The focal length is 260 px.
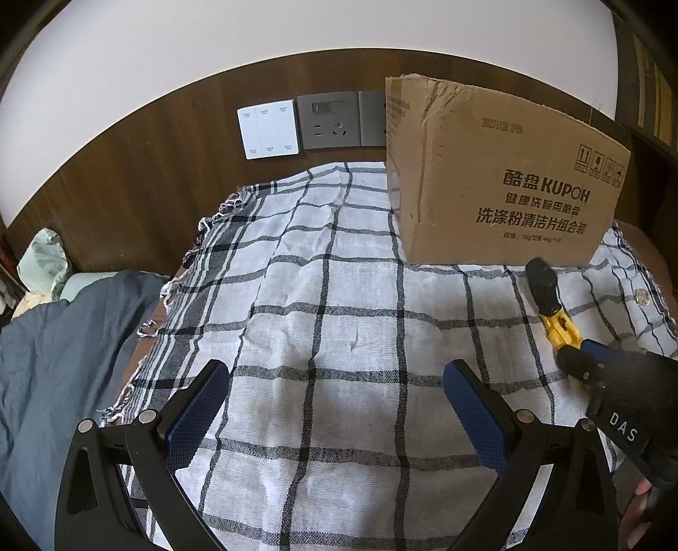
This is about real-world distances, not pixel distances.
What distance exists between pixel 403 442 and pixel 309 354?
0.082m

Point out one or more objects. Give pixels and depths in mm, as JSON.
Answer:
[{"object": "checked cloth", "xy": [322, 305], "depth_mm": 193}]

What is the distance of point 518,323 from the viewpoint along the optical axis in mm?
166

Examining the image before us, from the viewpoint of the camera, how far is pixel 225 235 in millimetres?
279

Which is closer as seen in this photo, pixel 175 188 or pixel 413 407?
pixel 413 407

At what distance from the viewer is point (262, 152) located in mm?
348

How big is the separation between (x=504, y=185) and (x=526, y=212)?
35 mm

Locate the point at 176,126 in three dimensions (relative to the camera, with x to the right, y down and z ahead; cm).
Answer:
(-27.0, -27.2, 31.6)

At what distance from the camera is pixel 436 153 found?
0.143 meters

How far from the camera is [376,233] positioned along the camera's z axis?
0.249 metres

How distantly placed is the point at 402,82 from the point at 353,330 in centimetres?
19.0

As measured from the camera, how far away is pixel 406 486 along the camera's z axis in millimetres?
105

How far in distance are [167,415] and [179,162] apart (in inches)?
18.26

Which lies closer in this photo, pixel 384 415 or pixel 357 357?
pixel 384 415

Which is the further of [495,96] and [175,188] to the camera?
[175,188]

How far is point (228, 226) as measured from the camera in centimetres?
29.4

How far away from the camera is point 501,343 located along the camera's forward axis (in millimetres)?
157

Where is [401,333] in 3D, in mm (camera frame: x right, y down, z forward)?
(44, 31, 172)
